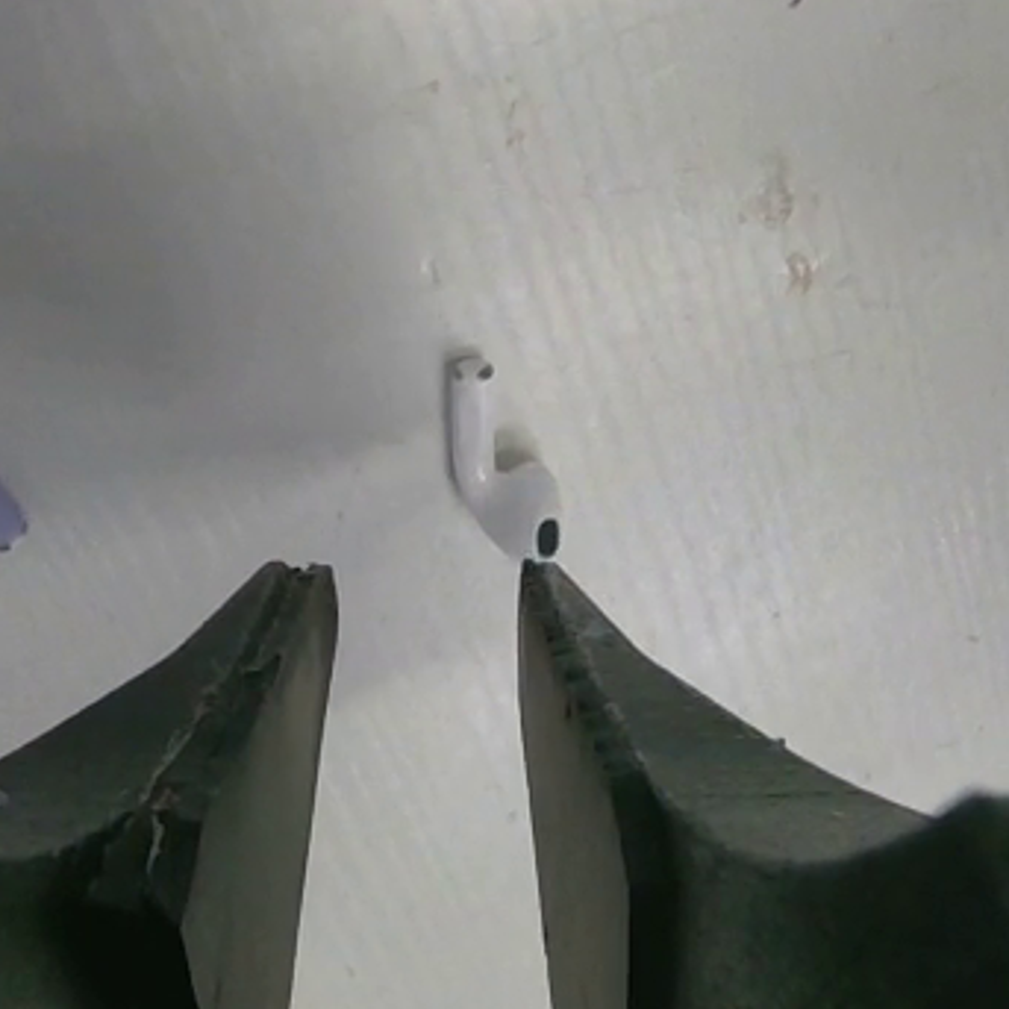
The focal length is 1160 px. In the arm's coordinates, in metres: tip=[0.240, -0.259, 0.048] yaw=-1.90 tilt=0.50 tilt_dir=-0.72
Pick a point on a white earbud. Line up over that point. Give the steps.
White earbud: pixel (516, 504)
Going straight down, the gripper lands at: (375, 473)
Error right in the image: about 0.022 m
Error up in the image: about -0.006 m
Image right, in the arm's axes = (cos(yaw), sin(yaw)) = (cos(-1.90), sin(-1.90)) = (-0.323, -0.946)
Image up, in the arm's axes = (-sin(yaw), cos(yaw)) = (0.946, -0.323)
Move = error right * image right + error up * image up = 0.022 * (-0.323, -0.946) + (-0.006) * (0.946, -0.323) = (-0.013, -0.019) m
New position = tip + move = (0.240, -0.259) + (-0.013, -0.019) = (0.227, -0.278) m
Distance to move = sqrt((-0.013)^2 + (-0.019)^2) = 0.023 m
Lined up before moving (within 0.02 m)? 0.023 >= 0.02, so no
